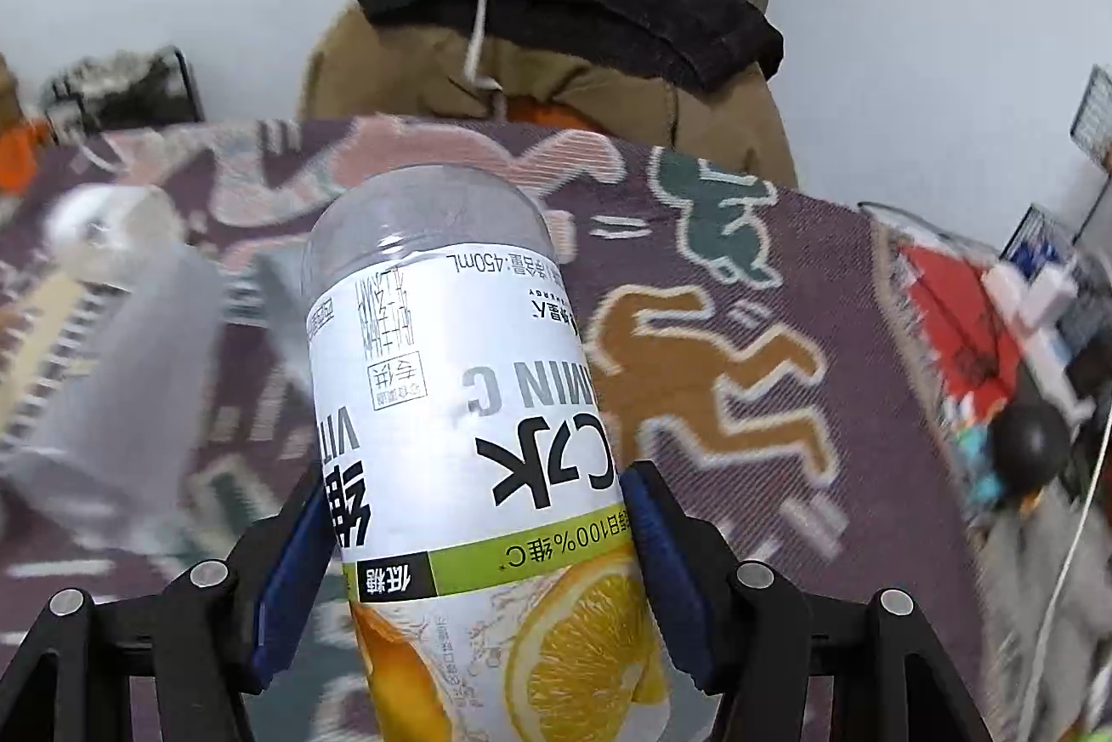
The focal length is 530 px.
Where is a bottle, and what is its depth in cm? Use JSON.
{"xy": [501, 613], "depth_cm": 7.8}
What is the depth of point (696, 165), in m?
0.345
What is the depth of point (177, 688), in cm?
4.7
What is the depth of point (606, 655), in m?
0.078
